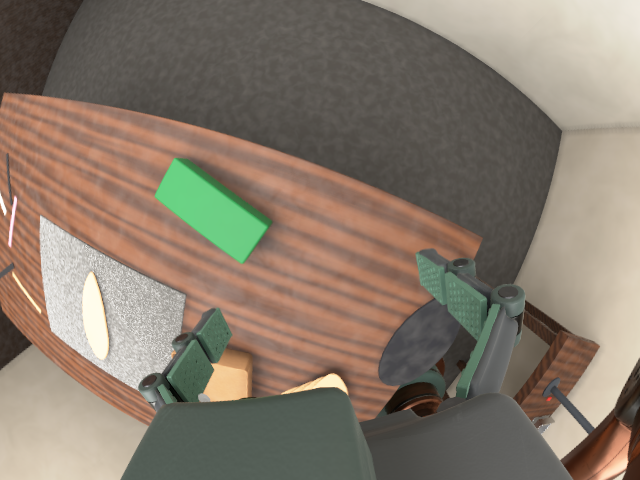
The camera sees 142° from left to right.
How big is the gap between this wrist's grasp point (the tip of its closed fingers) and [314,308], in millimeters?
330

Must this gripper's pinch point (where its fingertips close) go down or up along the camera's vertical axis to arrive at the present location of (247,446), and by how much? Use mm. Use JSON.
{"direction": "up", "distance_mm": 16}

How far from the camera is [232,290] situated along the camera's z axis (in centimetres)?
47.2

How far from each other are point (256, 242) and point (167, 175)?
0.627 feet

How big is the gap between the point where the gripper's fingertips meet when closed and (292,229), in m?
0.289

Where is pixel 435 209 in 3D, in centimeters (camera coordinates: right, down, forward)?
(58.4, -15.4, 121.3)

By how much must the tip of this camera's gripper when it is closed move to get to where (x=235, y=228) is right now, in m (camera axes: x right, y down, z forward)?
(-0.133, -0.057, 0.225)

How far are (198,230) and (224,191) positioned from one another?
0.253 ft

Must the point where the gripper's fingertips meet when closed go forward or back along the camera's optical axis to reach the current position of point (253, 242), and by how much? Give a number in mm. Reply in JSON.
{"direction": "forward", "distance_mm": 231}

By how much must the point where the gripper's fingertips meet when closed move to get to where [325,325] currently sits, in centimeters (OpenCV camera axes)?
(1.2, 13.1, 32.7)

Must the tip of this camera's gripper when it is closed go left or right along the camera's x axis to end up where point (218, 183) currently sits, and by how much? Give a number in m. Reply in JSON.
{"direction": "left", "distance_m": 0.171}

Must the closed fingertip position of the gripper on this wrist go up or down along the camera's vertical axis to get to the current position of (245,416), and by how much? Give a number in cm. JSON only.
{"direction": "up", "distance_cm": 1.6}

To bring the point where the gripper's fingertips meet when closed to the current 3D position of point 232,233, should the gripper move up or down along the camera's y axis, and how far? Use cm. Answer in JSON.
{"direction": "up", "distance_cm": 4.9}

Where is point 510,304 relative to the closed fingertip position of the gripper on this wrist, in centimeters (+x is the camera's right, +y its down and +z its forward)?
(7.5, -1.4, -8.8)

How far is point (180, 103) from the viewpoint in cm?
104.8

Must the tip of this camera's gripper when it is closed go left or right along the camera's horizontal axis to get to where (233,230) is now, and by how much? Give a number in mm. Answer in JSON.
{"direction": "left", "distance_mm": 136}

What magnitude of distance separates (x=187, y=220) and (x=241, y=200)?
9.8 cm

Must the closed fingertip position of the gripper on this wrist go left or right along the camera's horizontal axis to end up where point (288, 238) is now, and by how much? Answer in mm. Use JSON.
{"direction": "left", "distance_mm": 54}

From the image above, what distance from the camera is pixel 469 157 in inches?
45.26

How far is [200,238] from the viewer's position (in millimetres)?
446
